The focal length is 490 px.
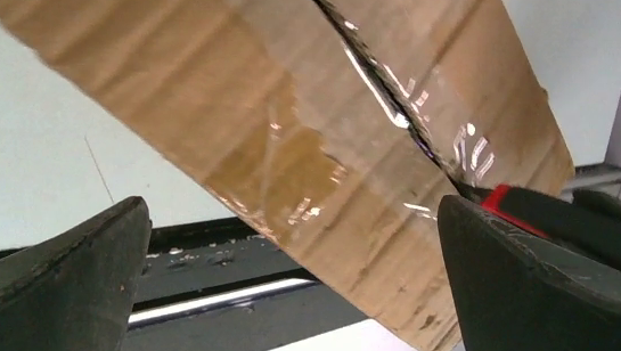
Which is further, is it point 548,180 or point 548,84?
point 548,84

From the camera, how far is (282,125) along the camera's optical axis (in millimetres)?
158

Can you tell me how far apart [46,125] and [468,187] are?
0.260m

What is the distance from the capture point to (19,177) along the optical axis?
31.0cm

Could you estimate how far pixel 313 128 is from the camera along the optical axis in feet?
0.542

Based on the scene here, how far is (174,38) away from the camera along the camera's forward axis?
12.9cm

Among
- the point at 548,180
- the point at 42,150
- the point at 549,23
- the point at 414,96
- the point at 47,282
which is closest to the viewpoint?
the point at 47,282

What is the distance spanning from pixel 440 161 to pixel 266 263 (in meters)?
0.270

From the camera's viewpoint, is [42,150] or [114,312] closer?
[114,312]

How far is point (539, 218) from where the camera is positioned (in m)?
0.185

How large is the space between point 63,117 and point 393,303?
23.7 centimetres

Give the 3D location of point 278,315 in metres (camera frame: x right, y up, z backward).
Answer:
(-0.030, -0.129, -0.460)

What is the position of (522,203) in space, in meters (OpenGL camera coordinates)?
(0.081, -0.010, -0.189)

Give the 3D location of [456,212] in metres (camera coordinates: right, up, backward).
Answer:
(0.040, -0.010, -0.135)

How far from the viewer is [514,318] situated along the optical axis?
0.330ft

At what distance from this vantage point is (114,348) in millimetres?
124

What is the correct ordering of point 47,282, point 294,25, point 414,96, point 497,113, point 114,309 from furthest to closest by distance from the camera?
1. point 497,113
2. point 414,96
3. point 294,25
4. point 114,309
5. point 47,282

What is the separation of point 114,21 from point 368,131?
93mm

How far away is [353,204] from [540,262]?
9.6 centimetres

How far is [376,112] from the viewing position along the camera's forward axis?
176mm

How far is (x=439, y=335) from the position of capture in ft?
0.815

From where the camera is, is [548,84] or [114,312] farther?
[548,84]

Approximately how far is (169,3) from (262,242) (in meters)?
0.319
